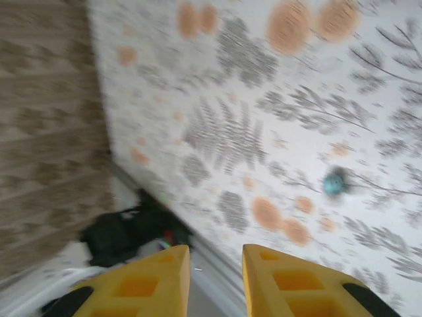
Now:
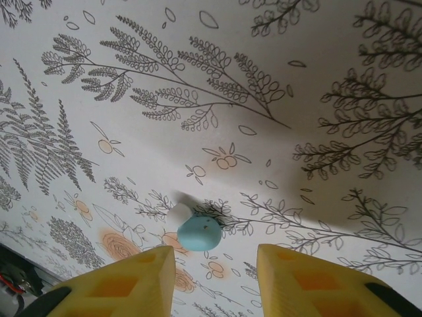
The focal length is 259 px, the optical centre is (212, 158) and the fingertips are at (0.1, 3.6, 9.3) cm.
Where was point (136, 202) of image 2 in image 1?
[284, 177]
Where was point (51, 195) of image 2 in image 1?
[231, 175]
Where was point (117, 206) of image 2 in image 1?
[271, 180]
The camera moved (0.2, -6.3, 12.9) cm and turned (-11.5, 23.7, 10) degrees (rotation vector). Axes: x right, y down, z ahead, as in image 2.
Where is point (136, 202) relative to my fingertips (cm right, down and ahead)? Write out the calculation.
Match in image 1: (284, 177)
Lens distortion: small
Corrected for the turn = (284, 177) rotated by (11.5, -23.7, -10) degrees = (173, 121)
Disparity in y = 121 - 202 = -81 px
Pixels from centre = 121 - 158 = -37 px
Depth = (focal length * move down - pixels from centre * move ahead) / disparity = (259 * (-6.3) - (-37) * 12.9) / (-81) = (-1631.7 - (-477.3)) / (-81) = -1154.4 / (-81) = 14.3 cm
Right of the camera = (x - centre x) * depth / focal length = (136 - 212) * 14.3 / 259 = -4.2 cm
Down from the camera = (y - centre y) * depth / focal length = (202 - 158) * 14.3 / 259 = 2.4 cm
From the fingertips = (right, down, depth) - fingertips = (-4.2, 2.4, 14.3) - (0.1, 3.6, 9.3) = (-4.3, -1.2, 5.0) cm
Between the fingers? no
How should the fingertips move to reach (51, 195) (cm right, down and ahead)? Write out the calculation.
Match in image 1: (231, 175)
Lens distortion: small
Corrected for the turn = (231, 175) rotated by (11.5, -23.7, -10) degrees = (118, 128)
Disparity in x = 118 - 51 = 67 px
Pixels from centre = 118 - 212 = -94 px
Depth = (focal length * move right - pixels from centre * move ahead) / disparity = (259 * 0.2 - (-94) * 12.9) / 67 = (51.8 - (-1212.6)) / 67 = 1264.4 / 67 = 18.9 cm
Right of the camera ~ -12.0 cm
Down from the camera ~ 2.8 cm
From the fingertips = (right, down, depth) - fingertips = (-12.0, 2.8, 18.9) - (0.1, 3.6, 9.3) = (-12.1, -0.8, 9.6) cm
Between the fingers? no
